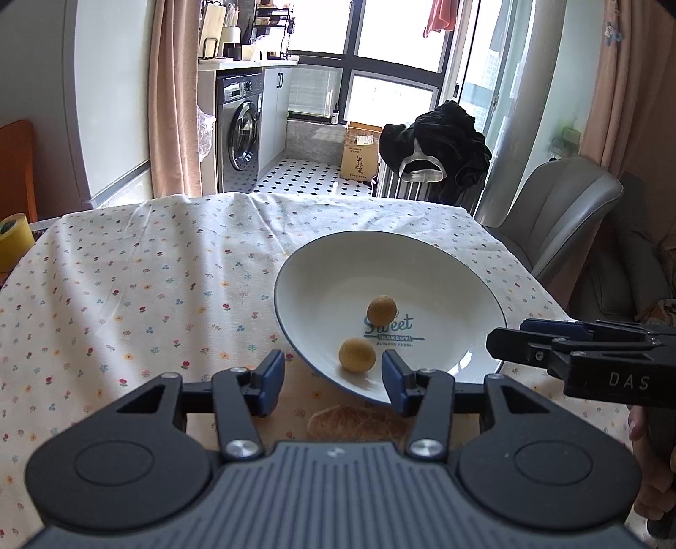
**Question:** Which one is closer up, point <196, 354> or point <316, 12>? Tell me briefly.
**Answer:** Comparing point <196, 354> and point <316, 12>, the smaller distance from the camera belongs to point <196, 354>.

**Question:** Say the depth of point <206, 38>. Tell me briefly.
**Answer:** The camera is separated from point <206, 38> by 108.9 cm.

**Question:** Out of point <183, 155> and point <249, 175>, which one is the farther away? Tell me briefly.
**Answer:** Comparing how far point <183, 155> and point <249, 175> are from the camera, the farther is point <249, 175>.

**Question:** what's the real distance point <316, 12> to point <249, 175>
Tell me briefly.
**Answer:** The Euclidean distance from point <316, 12> to point <249, 175> measures 161.7 cm.

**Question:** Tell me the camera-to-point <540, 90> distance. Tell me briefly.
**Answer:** The depth of point <540, 90> is 82.7 cm.

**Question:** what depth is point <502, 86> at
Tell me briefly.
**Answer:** Looking through the camera, point <502, 86> is about 110.2 cm away.

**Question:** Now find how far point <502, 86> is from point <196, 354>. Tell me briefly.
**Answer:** Point <502, 86> lies at a distance from point <196, 354> of about 158.3 cm.

